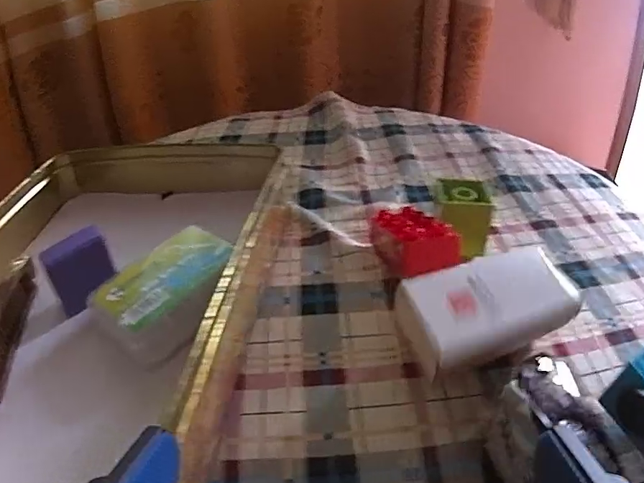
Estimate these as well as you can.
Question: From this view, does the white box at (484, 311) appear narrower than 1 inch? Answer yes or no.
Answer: no

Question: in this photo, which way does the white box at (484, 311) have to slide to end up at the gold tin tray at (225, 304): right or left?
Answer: left

